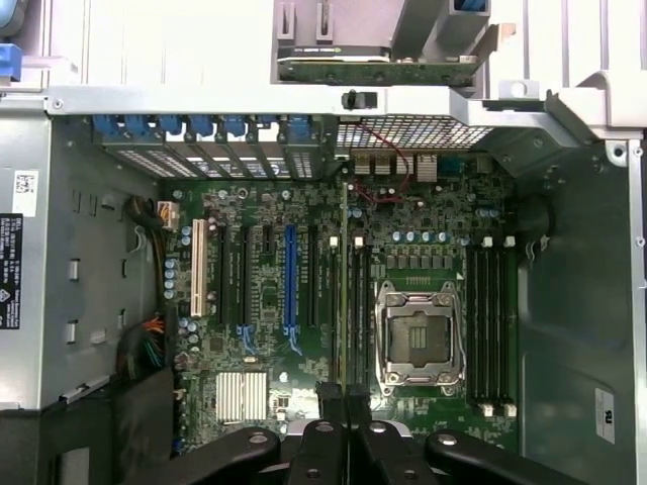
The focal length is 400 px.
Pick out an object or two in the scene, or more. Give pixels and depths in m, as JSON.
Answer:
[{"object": "socket", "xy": [421, 340], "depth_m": 0.356}]

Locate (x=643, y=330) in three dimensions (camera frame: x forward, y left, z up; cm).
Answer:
(21.2, -17.3, -4.5)

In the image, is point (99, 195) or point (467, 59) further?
point (467, 59)

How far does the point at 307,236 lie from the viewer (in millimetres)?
362

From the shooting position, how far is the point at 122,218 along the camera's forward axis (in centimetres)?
30.3

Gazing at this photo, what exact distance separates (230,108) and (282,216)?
15.5 centimetres

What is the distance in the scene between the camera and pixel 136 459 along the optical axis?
270 mm

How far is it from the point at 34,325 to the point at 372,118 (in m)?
0.234

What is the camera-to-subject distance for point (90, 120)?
0.833 feet

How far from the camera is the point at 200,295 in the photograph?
1.136ft

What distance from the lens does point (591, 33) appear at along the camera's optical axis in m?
0.396

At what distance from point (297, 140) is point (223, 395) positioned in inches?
9.09

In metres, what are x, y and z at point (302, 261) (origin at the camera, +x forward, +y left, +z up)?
(0.362, 0.018, -0.013)

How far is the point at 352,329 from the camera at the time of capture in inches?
14.03

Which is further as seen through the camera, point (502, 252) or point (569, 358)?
point (502, 252)

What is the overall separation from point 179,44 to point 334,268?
0.268 m

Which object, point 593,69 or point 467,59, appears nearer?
point 467,59

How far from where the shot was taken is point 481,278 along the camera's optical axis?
14.14 inches
